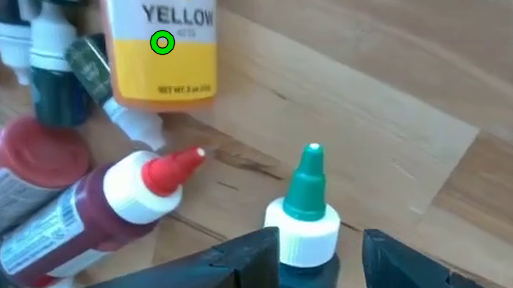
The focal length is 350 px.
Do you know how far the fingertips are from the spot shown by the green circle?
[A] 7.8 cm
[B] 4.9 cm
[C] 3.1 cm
[A] 7.8 cm
